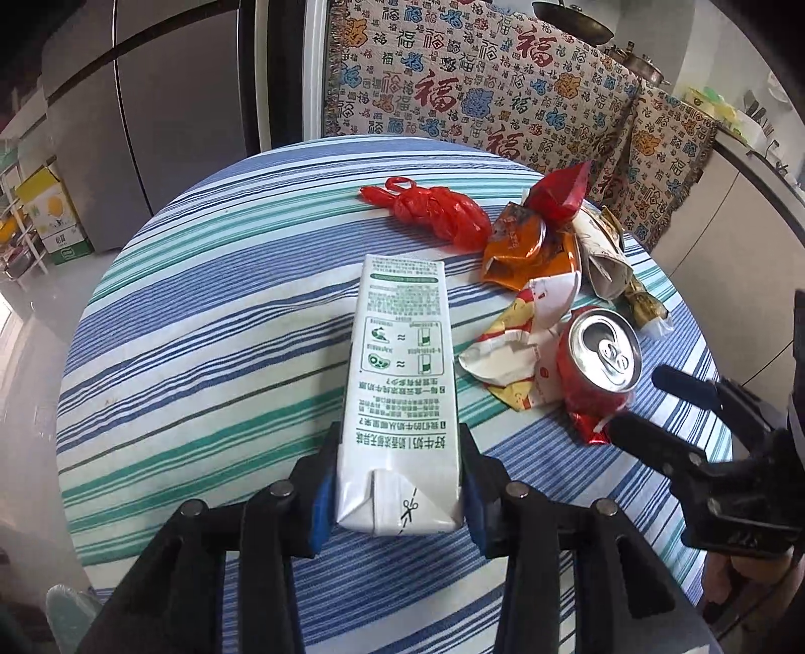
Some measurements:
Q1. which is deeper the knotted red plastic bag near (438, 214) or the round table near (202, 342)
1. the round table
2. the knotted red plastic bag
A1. 2.

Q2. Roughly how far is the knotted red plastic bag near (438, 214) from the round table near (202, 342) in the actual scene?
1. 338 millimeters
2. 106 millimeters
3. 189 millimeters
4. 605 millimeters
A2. 3.

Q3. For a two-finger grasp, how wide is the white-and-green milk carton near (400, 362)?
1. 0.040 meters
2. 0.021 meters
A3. 1.

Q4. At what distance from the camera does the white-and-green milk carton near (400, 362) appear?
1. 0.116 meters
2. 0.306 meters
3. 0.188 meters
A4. 1.

